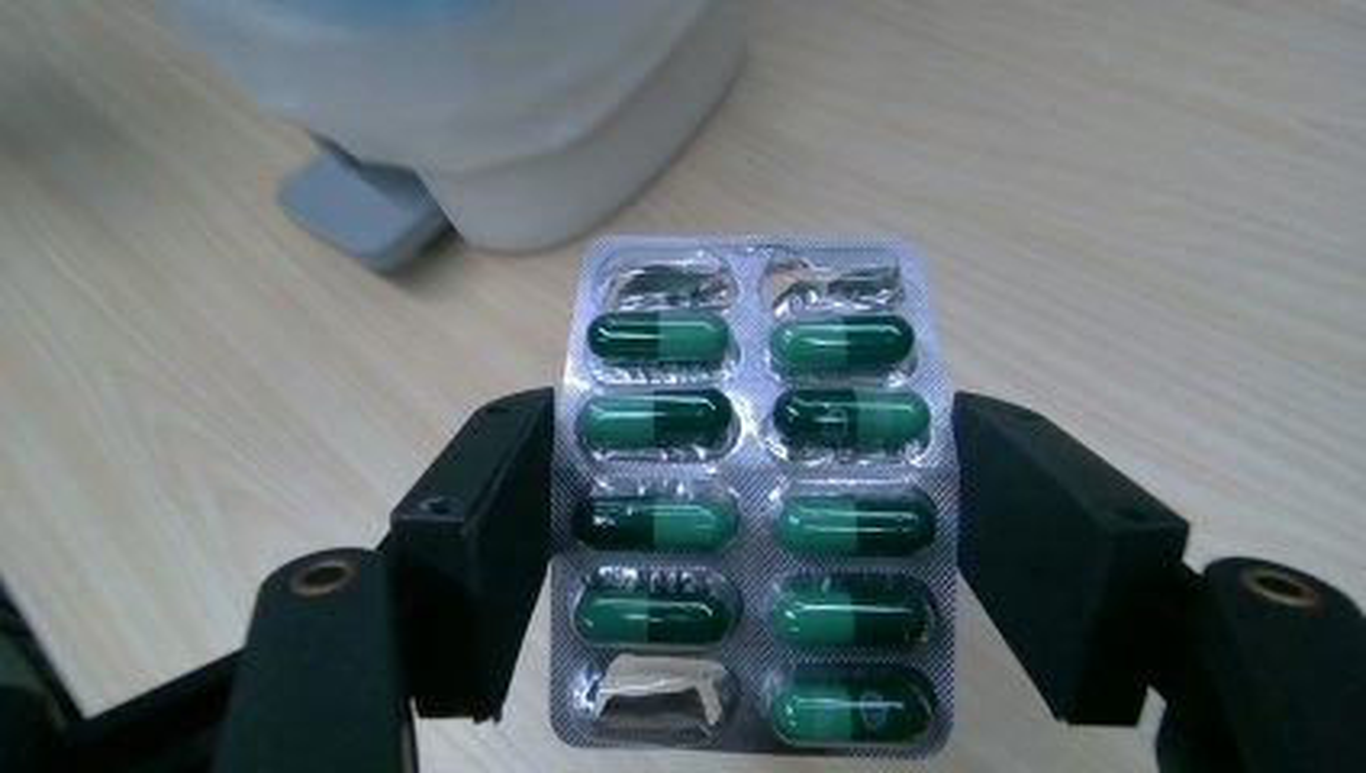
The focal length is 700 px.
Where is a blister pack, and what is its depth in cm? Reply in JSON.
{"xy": [755, 504], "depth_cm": 8.5}
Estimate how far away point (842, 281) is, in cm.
9.6
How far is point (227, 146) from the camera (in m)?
0.34
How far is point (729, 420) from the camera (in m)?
0.09
